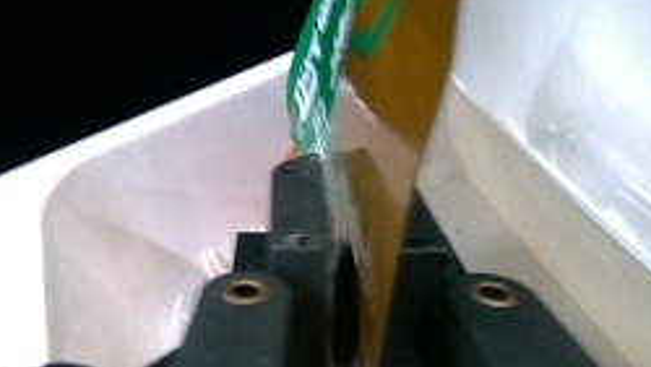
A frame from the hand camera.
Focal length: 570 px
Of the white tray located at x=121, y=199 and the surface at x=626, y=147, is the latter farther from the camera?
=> Yes
